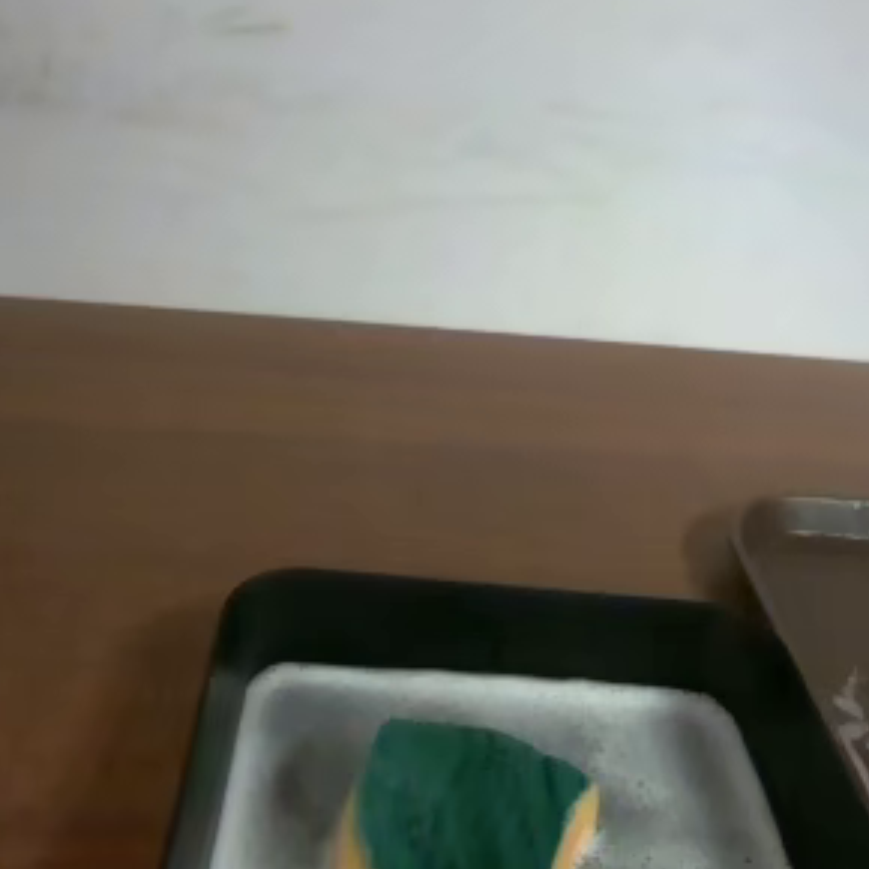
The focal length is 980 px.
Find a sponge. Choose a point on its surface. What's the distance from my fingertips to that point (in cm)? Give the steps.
Where the fingertips would meet: pixel (431, 796), depth ~ 9.5 cm
Sponge: pixel (468, 825), depth ~ 26.0 cm
Forward = object depth - fingertip depth = 26.0 - 9.5 = 16.5 cm
Right of the fingertips ~ 0.8 cm
Down from the fingertips ~ 6.6 cm
Straight-line distance = sqrt(forward**2 + right**2 + down**2) = sqrt(16.5**2 + 0.8**2 + 6.6**2) = 17.8 cm
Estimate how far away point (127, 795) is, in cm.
29.5
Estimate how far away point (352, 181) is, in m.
0.582
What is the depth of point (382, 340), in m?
0.608
